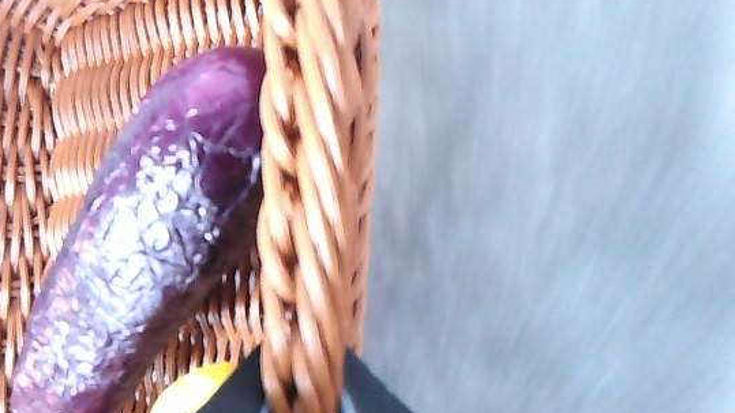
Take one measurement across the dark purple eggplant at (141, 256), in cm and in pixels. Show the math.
True size ≈ 4.1 cm
Opposite edges: (75, 224), (208, 290)
Size in pixels = √((208 − 75)² + (290 − 224)²) = 148 px
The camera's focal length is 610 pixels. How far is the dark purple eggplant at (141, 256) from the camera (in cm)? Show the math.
Distance from the camera = focal length × true size ÷ size in pixels = 610 × 4.1 ÷ 148 = 16.9 cm
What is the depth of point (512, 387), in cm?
20.2
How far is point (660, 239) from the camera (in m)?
0.179
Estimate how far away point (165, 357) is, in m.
0.228
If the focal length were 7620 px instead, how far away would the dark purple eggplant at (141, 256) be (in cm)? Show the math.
Distance from the camera = focal length × true size ÷ size in pixels = 7620 × 4.1 ÷ 148 = 211.1 cm
